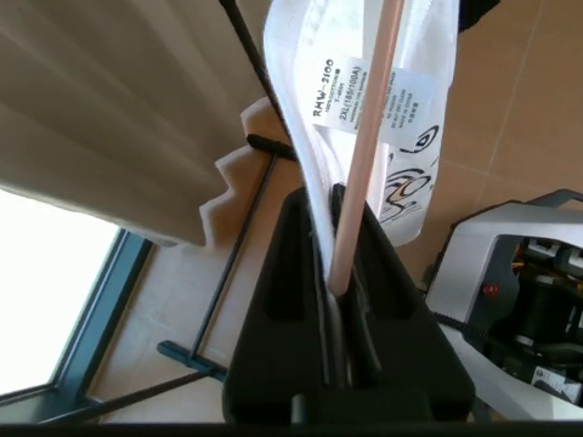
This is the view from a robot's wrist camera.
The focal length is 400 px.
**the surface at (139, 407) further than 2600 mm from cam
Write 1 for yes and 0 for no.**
0

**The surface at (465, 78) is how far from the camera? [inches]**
~50.0 in

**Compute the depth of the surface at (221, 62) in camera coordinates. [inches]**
~43.0 in

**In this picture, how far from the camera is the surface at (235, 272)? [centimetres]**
~127.7 cm

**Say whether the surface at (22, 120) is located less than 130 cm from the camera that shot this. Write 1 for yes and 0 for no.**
1

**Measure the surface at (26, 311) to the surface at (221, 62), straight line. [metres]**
~0.865 m

